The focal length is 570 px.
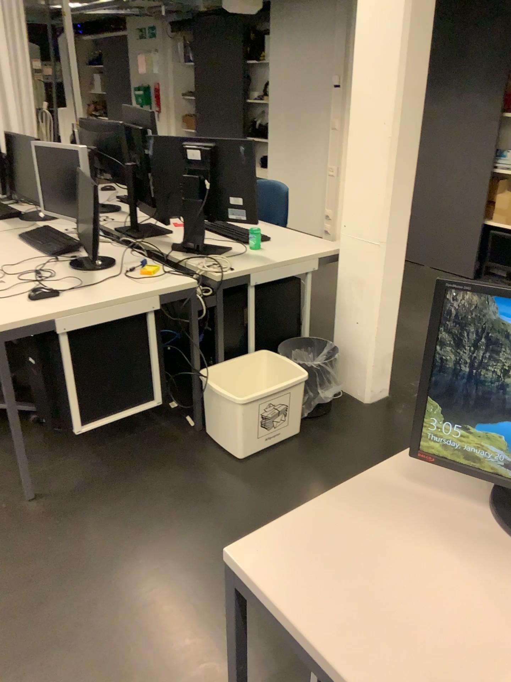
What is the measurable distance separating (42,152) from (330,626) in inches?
104

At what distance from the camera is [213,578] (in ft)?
6.00

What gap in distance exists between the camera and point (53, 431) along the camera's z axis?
8.03ft

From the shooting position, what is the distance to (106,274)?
236cm

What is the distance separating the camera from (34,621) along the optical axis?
5.54 feet

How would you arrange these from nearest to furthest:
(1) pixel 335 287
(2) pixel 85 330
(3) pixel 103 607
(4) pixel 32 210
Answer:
(3) pixel 103 607 → (2) pixel 85 330 → (1) pixel 335 287 → (4) pixel 32 210

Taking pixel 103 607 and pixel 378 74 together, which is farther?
pixel 378 74

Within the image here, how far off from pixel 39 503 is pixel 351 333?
5.22 ft

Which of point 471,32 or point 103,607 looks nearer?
point 103,607

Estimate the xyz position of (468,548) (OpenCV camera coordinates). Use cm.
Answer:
(38, 38, 100)

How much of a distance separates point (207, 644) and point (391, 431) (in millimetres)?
1344

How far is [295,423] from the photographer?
8.36 ft

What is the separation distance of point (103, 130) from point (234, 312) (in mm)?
1521

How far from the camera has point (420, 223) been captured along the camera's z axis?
4.79 meters

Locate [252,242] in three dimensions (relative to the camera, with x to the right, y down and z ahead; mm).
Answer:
(-8, -456, 2842)

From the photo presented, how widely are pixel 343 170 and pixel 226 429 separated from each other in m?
1.28

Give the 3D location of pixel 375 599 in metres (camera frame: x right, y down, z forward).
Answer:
(0.19, 0.42, 0.89)

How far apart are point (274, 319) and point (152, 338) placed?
2.28 ft

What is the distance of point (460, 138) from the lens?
4.41 m

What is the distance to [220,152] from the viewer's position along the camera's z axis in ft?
8.43

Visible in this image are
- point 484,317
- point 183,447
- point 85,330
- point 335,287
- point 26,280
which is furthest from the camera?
point 335,287

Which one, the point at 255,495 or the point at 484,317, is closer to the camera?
the point at 484,317

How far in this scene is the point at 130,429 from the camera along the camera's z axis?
2619 mm
